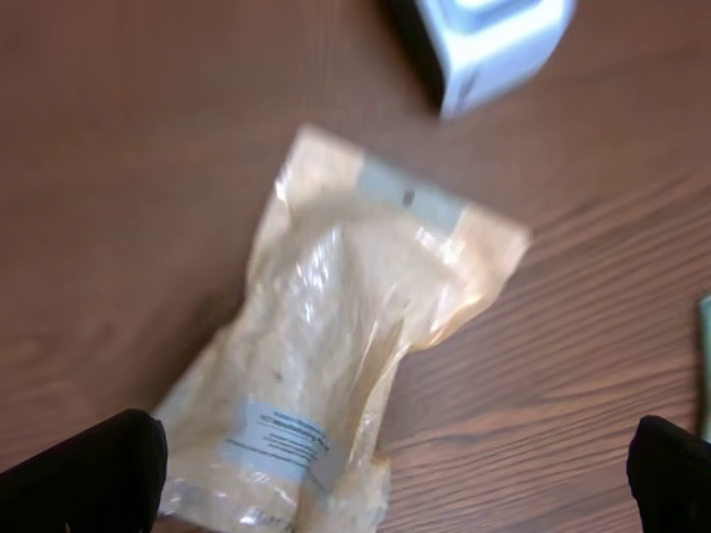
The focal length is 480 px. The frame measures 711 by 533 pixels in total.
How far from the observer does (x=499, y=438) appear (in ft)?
1.008

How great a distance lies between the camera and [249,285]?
0.281 m

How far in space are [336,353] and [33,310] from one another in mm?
186

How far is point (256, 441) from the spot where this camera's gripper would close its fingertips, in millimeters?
186

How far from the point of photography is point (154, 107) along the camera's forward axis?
317 mm

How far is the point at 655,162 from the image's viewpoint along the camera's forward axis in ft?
1.095

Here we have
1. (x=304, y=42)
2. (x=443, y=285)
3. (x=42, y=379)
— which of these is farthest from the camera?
(x=304, y=42)

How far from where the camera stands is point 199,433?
0.850ft

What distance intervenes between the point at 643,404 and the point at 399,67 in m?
0.287

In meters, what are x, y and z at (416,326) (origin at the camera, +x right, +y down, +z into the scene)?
(0.033, 0.032, 0.254)

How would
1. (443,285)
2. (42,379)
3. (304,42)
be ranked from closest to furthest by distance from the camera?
1. (443,285)
2. (42,379)
3. (304,42)

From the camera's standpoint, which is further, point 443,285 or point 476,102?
point 476,102

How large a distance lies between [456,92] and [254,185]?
0.141 meters

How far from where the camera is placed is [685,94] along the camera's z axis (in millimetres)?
341

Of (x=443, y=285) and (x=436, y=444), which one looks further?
(x=436, y=444)

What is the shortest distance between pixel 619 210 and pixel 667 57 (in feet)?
0.422

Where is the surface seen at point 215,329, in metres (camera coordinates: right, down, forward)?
(-0.086, 0.039, 0.304)

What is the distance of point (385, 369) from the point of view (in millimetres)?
245

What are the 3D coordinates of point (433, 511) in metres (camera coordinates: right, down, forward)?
(0.049, 0.155, 0.300)

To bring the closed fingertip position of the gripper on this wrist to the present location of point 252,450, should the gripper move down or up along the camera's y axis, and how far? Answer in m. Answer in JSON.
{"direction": "down", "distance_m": 0.064}

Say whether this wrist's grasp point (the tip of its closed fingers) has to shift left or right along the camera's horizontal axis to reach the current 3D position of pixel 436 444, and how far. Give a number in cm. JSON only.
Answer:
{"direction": "right", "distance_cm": 4.5}

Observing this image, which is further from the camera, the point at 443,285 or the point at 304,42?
the point at 304,42

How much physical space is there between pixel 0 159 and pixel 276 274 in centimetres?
18.7

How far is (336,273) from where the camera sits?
0.272m

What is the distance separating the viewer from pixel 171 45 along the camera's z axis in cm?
32.2

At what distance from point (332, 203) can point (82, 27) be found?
0.650 feet

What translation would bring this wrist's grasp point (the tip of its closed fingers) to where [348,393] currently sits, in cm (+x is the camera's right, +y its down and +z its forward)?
(-1.0, 3.4, 16.6)
